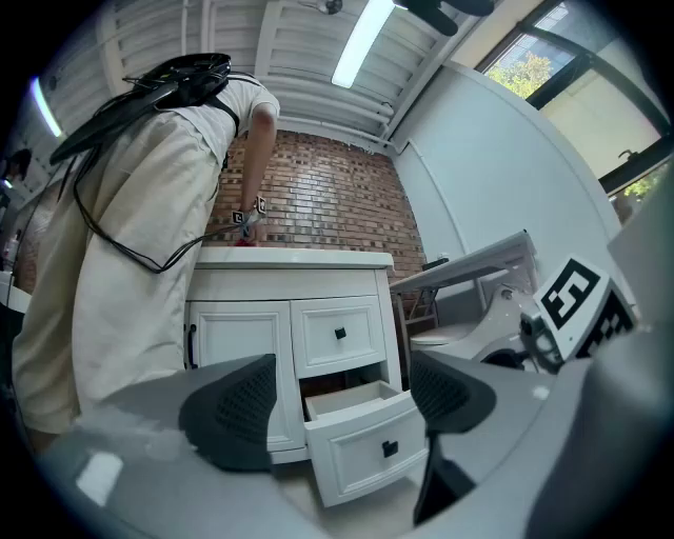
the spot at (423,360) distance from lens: 7 cm.
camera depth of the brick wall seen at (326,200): 112 cm.
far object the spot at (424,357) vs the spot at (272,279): The spot at (272,279).
